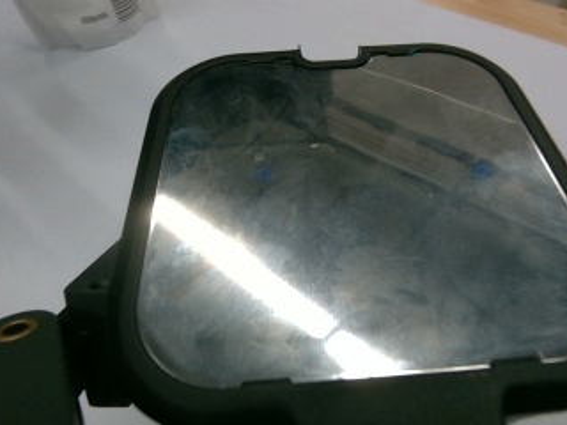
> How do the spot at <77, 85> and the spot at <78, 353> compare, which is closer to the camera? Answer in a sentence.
Between the spot at <77, 85> and the spot at <78, 353>, the one that comes first in depth is the spot at <78, 353>.
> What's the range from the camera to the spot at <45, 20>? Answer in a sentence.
By my estimate, the spot at <45, 20> is 0.298 meters from the camera.
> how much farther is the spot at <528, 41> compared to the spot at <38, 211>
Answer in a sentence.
From the viewpoint, the spot at <528, 41> is farther than the spot at <38, 211> by approximately 0.055 meters.
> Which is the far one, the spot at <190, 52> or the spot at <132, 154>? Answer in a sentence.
Between the spot at <132, 154> and the spot at <190, 52>, the one that lies farther from the camera is the spot at <190, 52>.
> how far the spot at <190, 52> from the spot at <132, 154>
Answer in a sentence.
The spot at <132, 154> lies at a distance from the spot at <190, 52> of about 0.110 meters.
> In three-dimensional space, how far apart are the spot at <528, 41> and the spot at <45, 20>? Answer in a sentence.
A straight line from the spot at <528, 41> to the spot at <45, 20> would be 0.366 meters long.
